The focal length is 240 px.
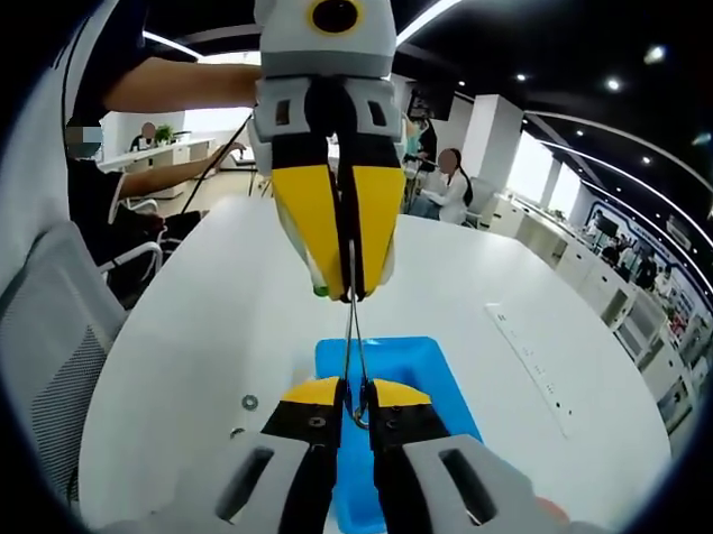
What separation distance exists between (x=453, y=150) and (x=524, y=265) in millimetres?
1517

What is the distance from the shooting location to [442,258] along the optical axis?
0.529m

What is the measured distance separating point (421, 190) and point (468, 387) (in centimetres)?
208.1

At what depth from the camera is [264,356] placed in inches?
8.98

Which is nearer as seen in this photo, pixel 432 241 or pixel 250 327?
pixel 250 327

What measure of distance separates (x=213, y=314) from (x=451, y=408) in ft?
0.939

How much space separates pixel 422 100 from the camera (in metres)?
1.438

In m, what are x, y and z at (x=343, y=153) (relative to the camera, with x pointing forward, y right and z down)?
(0.095, -0.006, -0.050)

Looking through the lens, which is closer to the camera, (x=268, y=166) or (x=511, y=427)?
(x=268, y=166)

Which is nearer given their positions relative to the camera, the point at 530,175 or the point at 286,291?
the point at 286,291

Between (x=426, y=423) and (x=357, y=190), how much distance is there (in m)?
0.087

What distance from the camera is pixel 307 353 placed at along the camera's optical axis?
245 millimetres

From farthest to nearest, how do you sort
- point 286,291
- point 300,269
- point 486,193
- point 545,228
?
point 545,228
point 486,193
point 300,269
point 286,291

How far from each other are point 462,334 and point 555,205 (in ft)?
19.540

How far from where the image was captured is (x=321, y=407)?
7.6 centimetres

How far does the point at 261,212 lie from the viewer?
550 millimetres

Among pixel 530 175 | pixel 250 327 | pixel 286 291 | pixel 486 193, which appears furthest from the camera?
pixel 530 175

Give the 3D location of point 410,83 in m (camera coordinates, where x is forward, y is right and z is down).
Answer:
(1.432, 0.422, -1.457)

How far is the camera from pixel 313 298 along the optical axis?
1.069 ft

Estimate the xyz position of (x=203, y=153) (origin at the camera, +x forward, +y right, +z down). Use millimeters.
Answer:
(2956, -2476, -1873)

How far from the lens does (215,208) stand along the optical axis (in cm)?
53.0

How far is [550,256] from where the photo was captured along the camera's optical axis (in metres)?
2.491

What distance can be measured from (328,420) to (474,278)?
19.35 inches
